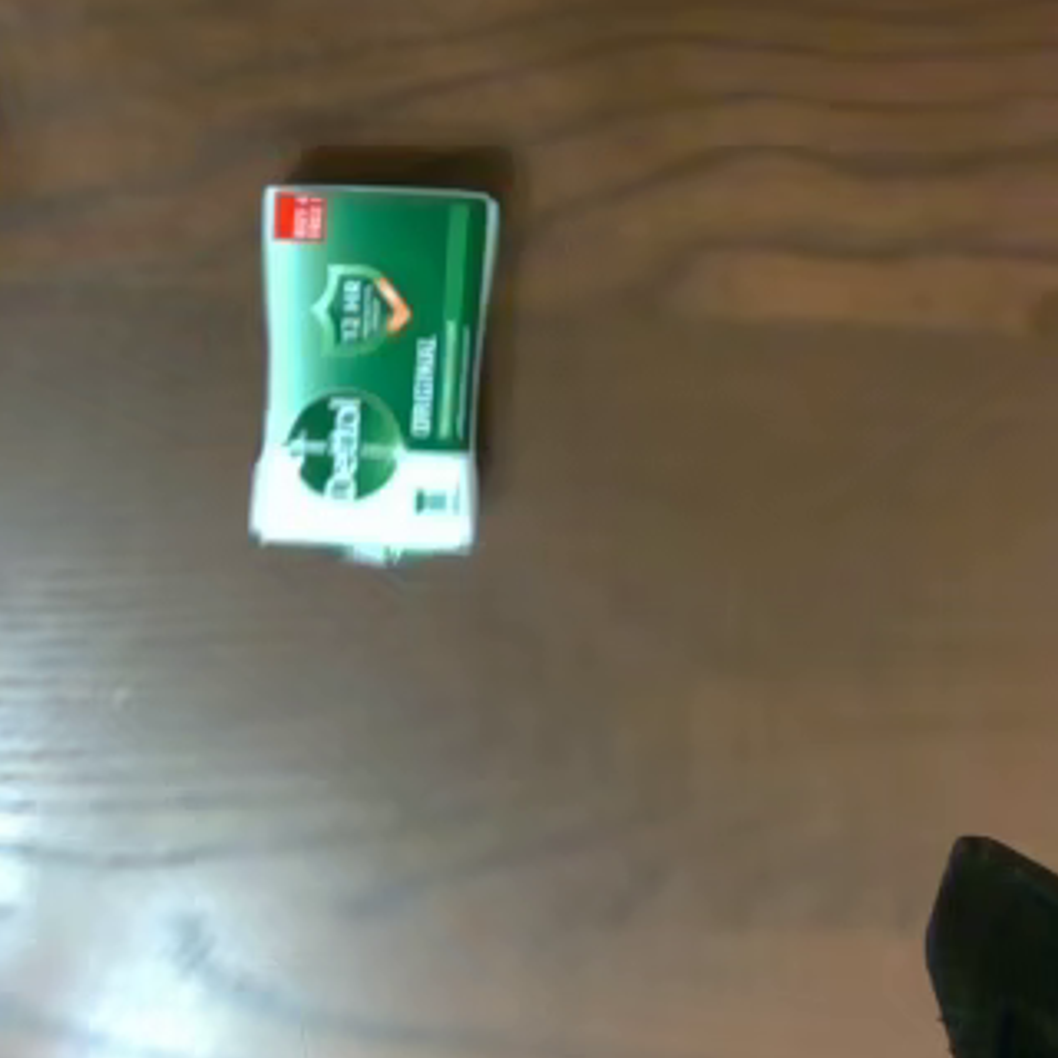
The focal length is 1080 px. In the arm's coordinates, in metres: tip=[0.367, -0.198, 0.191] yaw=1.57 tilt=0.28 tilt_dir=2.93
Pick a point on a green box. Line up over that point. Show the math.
Green box: pixel (381, 252)
Where the gripper would land: (356, 558)
Gap right in the picture ≈ 0.006 m
Gap up in the picture ≈ 0.074 m
Picture right, in the arm's axes = (cos(yaw), sin(yaw)) = (cos(1.57), sin(1.57)) = (0.001, 1.000)
Picture up, in the arm's axes = (-sin(yaw), cos(yaw)) = (-1.000, 0.001)
Move = gap right * picture right + gap up * picture up = 0.006 * (0.001, 1.000) + 0.074 * (-1.000, 0.001) = (-0.074, 0.006) m
New position = tip + move = (0.367, -0.198) + (-0.074, 0.006) = (0.293, -0.192) m
Length of the move = sqrt((-0.074)^2 + 0.006^2) = 0.074 m
Lined up before moving (within 0.02 m)? 0.074 >= 0.02, so no
